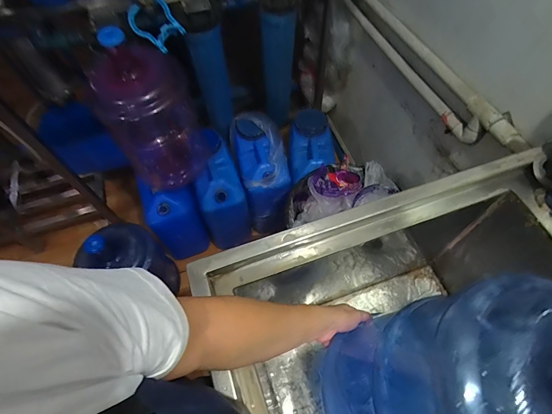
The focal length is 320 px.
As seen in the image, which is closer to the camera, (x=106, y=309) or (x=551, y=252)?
(x=106, y=309)

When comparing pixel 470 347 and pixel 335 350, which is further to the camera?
pixel 335 350

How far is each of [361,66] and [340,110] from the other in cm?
33.4

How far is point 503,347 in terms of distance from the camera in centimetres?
28.3

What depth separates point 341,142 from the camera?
179.5cm

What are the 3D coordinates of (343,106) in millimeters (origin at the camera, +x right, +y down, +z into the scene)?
(349, -519, 1681)

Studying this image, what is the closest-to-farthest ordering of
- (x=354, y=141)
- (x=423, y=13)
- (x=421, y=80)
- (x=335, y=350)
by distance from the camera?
(x=335, y=350) → (x=423, y=13) → (x=421, y=80) → (x=354, y=141)

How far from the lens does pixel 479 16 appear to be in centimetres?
78.1

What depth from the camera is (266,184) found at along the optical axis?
1185mm

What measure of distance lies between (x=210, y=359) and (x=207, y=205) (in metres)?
0.801

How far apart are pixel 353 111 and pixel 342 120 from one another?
0.106 metres

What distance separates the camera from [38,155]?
1086 millimetres

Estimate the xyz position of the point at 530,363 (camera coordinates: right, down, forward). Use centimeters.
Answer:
(21.9, 13.4, 27.9)

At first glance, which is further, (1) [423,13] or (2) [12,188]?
(2) [12,188]

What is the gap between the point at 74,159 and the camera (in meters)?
1.438

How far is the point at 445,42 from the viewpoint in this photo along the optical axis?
0.865 meters

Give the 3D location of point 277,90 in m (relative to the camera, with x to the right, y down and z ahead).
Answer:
(0.004, -0.476, 1.328)

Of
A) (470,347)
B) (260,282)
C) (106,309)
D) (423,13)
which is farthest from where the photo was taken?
(423,13)

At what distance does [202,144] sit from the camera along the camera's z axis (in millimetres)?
1204

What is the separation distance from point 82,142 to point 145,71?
0.713 meters

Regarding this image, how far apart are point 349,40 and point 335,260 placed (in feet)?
2.996

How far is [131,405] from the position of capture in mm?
194

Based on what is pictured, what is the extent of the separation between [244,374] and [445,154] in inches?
35.67
